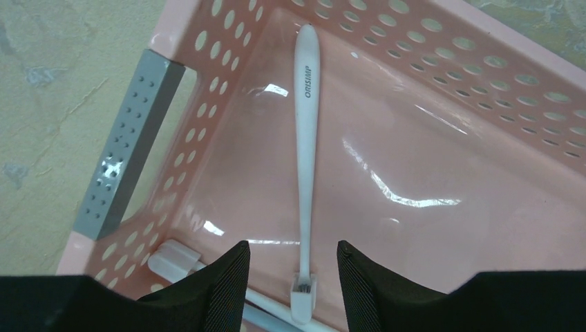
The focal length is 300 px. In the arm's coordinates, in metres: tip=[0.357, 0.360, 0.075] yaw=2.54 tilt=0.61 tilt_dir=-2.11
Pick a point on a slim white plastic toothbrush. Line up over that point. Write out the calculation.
Slim white plastic toothbrush: pixel (304, 158)
Spot straight below the gripper: (296, 212)
Error right in the image ~ 0.005 m
Error up in the image ~ 0.036 m
Image right, in the arm's axes = (cos(yaw), sin(yaw)) = (cos(2.54), sin(2.54)) = (-0.824, 0.566)
Image up, in the arm's axes = (-sin(yaw), cos(yaw)) = (-0.566, -0.824)
Move = error right * image right + error up * image up = 0.005 * (-0.824, 0.566) + 0.036 * (-0.566, -0.824) = (-0.024, -0.027) m
Target = tip + move = (0.357, 0.360) + (-0.024, -0.027) = (0.333, 0.333) m
Distance to move = sqrt((-0.024)**2 + (-0.027)**2) = 0.036 m
Lined up to begin with (within 0.02 m)? 0.036 >= 0.02, so no
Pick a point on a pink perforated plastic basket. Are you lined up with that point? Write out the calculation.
Pink perforated plastic basket: pixel (484, 76)
Spot straight below the gripper: (296, 212)
Error right in the image ~ 0.087 m
Error up in the image ~ 0.079 m
Image right, in the arm's axes = (cos(yaw), sin(yaw)) = (cos(2.54), sin(2.54)) = (-0.824, 0.566)
Image up, in the arm's axes = (-sin(yaw), cos(yaw)) = (-0.566, -0.824)
Move = error right * image right + error up * image up = 0.087 * (-0.824, 0.566) + 0.079 * (-0.566, -0.824) = (-0.116, -0.016) m
Target = tip + move = (0.357, 0.360) + (-0.116, -0.016) = (0.241, 0.344) m
Distance to move = sqrt((-0.116)**2 + (-0.016)**2) = 0.117 m
Lined up (within 0.02 m)? 0.117 >= 0.02, so no
